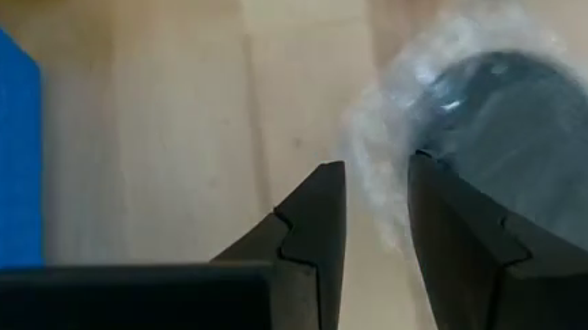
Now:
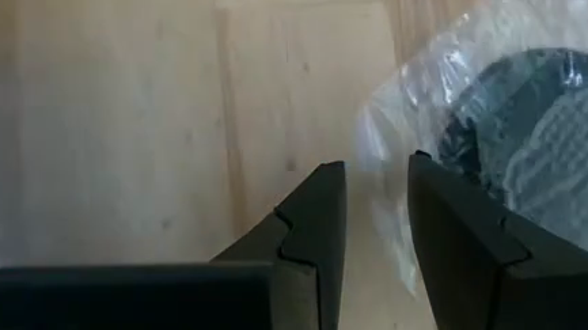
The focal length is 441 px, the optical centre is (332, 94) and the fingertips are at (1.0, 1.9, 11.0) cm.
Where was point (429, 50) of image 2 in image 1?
[402, 56]
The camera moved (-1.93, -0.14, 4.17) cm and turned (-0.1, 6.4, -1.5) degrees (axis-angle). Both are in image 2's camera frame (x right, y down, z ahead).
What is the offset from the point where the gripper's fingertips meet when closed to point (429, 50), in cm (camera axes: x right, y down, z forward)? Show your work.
Match in image 1: (402, 56)
Lens distortion: small
With the camera's turn undone = (402, 56) rotated by (0.1, -6.4, 1.5) degrees = (353, 57)
Parallax in x = 353 - 429 = -76 px
Pixels from centre = 353 - 332 = 21 px
Depth = (focal length * move right - pixels from centre * move ahead) / parallax = (441 * (-1.93) - 21 * 4.17) / (-76) = (-851.13 - 87.57) / (-76) = -938.7 / (-76) = 12.4 cm
Right of the camera = (x - centre x) * depth / focal length = (429 - 332) * 12.4 / 441 = 2.7 cm
Down from the camera = (y - centre y) * depth / focal length = (50 - 94) * 12.4 / 441 = -1.2 cm
Offset = (right, down, depth) - fingertips = (2.7, -1.2, 12.4) - (1.0, 1.9, 11.0) = (1.7, -3.1, 1.4) cm
Would closing now pinch that exact spot? no
